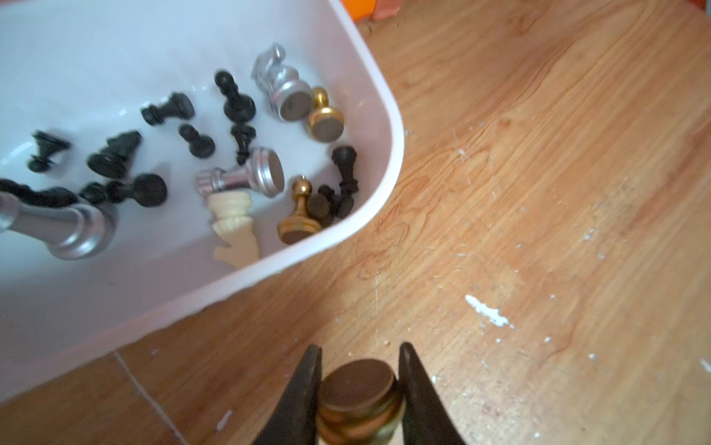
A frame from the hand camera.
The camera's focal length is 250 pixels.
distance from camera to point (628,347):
0.152 m.
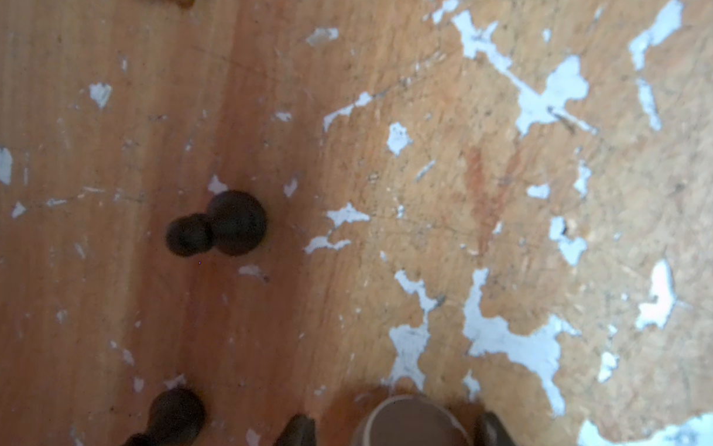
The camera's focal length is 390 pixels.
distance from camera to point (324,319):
0.103 m.
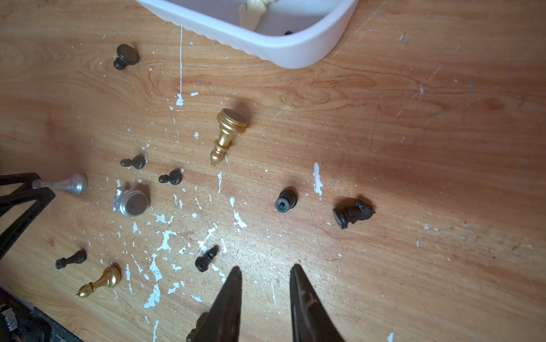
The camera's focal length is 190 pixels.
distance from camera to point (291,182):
0.186 m.
